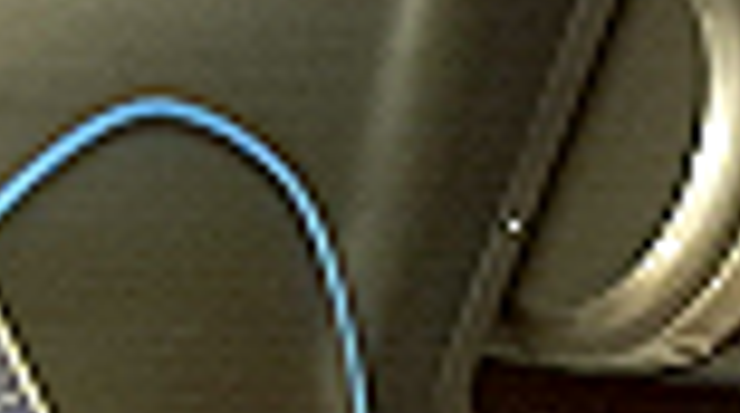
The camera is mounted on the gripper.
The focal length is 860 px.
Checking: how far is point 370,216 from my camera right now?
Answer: About 25.6 centimetres.
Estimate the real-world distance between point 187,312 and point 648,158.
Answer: My estimate is 12.9 centimetres.
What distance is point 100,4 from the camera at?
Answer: 22.1 centimetres.
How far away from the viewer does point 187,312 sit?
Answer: 24.1 centimetres or so.
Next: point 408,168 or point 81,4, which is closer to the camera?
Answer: Point 81,4, I think.
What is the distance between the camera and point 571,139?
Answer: 24.0 centimetres.
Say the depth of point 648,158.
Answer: It's roughly 21.3 centimetres from the lens.
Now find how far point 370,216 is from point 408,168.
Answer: approx 1.8 centimetres
